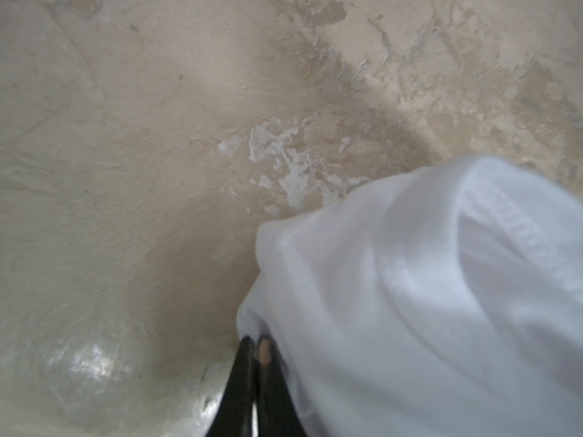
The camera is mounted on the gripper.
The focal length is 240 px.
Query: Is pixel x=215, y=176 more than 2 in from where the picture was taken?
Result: yes
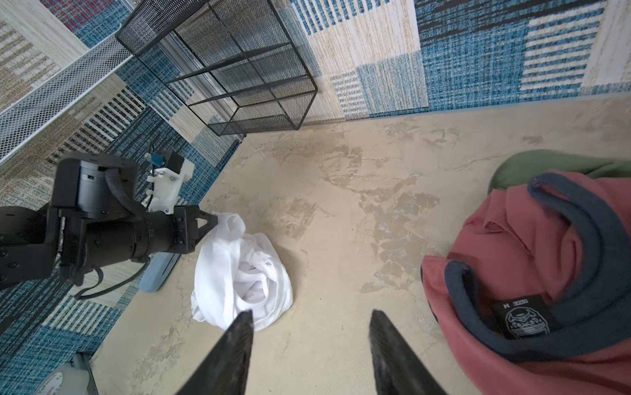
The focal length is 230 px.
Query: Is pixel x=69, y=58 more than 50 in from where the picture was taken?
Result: no
